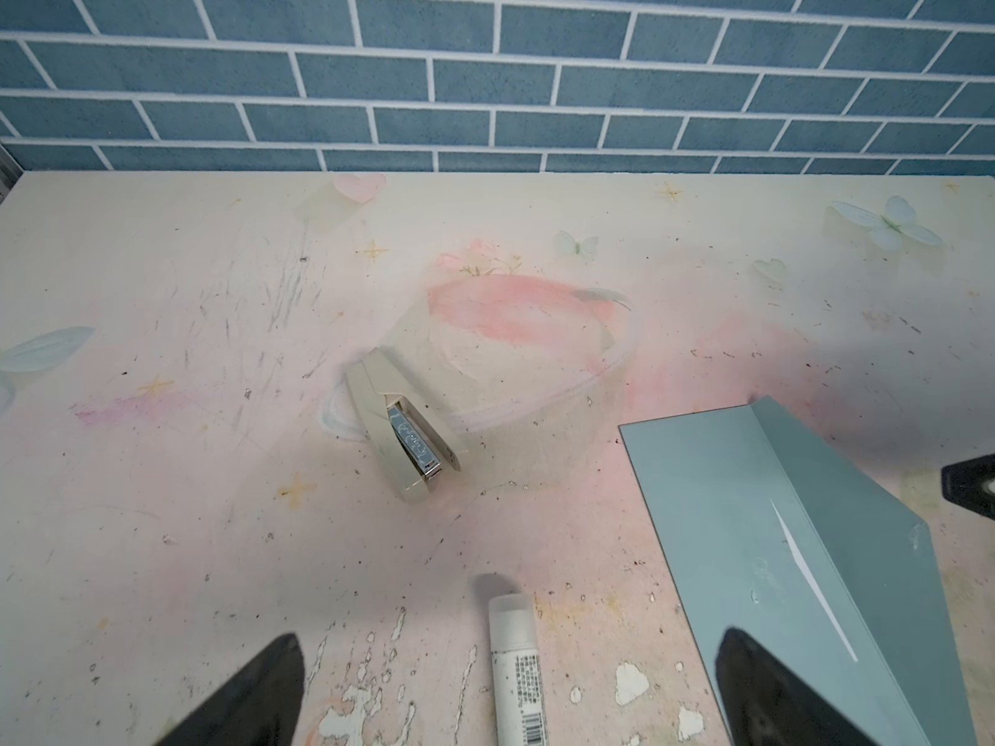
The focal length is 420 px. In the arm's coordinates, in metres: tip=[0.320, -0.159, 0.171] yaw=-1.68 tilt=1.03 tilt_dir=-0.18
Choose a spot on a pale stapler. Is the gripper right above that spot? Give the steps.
Pale stapler: pixel (403, 426)
Where the gripper would land: (469, 673)
Gap right in the picture ≈ -0.050 m
Gap up in the picture ≈ 0.130 m
Picture right, in the arm's axes = (cos(yaw), sin(yaw)) = (cos(-1.68), sin(-1.68)) = (-0.109, -0.994)
Picture up, in the arm's axes = (-sin(yaw), cos(yaw)) = (0.994, -0.109)
Move = gap right × picture right + gap up × picture up = -0.050 × (-0.109, -0.994) + 0.130 × (0.994, -0.109) = (0.135, 0.036) m
Target = tip + move = (0.320, -0.159) + (0.135, 0.036) = (0.455, -0.123) m
Length of the move = √(0.135² + 0.036²) = 0.140 m
Lined up (within 0.02 m)? 0.140 ≥ 0.02, so no
